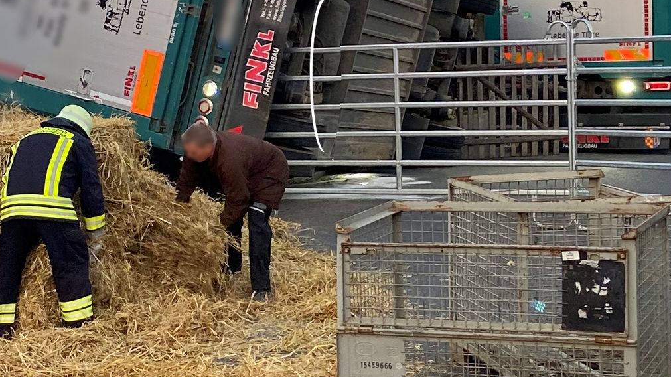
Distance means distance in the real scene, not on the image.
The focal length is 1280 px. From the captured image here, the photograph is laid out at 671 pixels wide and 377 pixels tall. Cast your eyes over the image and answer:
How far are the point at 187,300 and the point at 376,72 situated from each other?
567 centimetres

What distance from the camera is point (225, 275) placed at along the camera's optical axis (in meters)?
8.60

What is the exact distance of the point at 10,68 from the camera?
1154 centimetres

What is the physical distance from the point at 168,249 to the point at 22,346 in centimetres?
163

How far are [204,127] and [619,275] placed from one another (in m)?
3.66

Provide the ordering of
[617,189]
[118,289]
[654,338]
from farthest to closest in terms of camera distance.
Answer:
[118,289]
[617,189]
[654,338]

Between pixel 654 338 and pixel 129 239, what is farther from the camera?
pixel 129 239

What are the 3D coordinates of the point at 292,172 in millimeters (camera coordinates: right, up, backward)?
(-424, 155, -12689)

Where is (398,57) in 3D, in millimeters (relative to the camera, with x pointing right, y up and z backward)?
(631, 1313, -12820)

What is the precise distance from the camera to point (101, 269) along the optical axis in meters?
7.87

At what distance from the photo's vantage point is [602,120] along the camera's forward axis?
15817mm

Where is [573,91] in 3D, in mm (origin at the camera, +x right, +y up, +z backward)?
(2096, 851, -11247)

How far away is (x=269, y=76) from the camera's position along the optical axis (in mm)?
11286

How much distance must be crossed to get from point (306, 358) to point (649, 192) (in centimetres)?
627

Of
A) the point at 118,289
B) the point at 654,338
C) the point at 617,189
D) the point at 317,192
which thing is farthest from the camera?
the point at 317,192

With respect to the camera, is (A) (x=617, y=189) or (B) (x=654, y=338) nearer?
(B) (x=654, y=338)

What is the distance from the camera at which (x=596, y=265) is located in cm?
501

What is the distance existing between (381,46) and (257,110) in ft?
4.30

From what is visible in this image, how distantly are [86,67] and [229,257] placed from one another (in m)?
3.28

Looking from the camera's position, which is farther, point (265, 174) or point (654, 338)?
point (265, 174)

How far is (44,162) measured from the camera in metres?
7.29

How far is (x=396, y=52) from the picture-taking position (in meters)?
11.9

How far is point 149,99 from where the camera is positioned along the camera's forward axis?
36.6 feet
